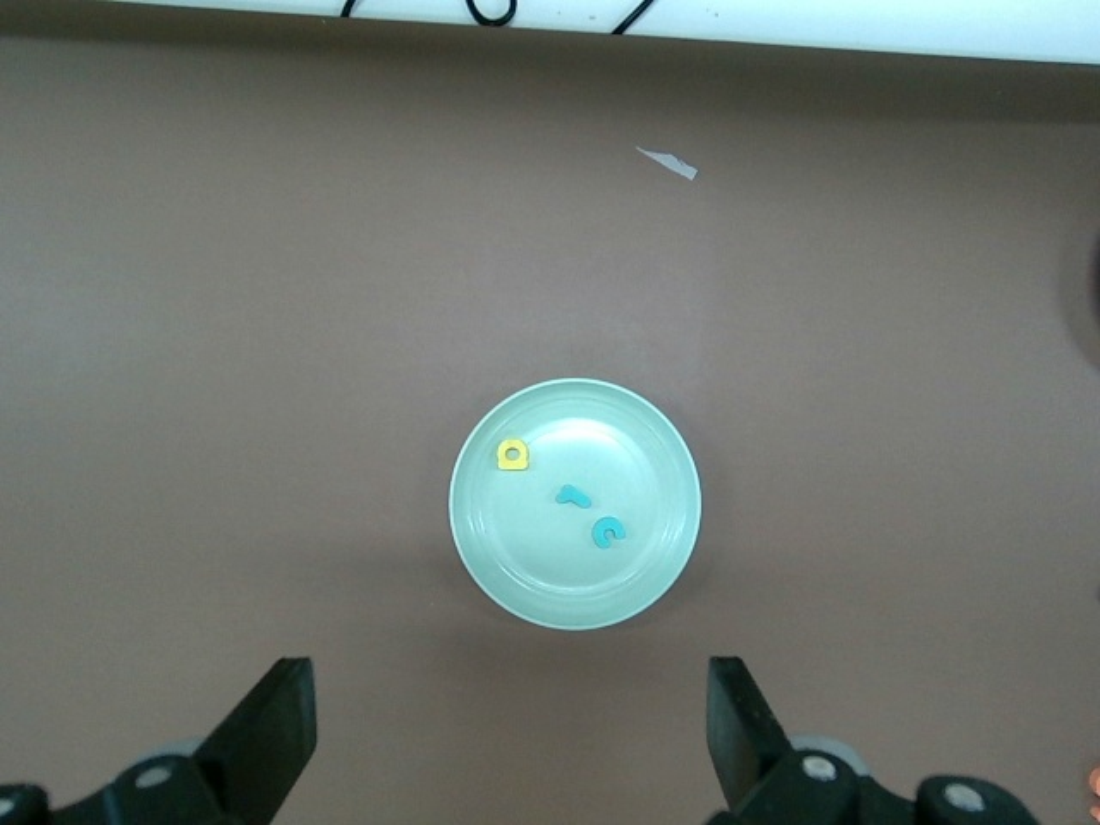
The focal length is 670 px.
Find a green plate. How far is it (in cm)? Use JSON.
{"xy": [574, 540], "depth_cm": 54.1}
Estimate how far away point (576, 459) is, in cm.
54.4
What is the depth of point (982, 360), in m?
0.547
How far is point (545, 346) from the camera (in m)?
0.554
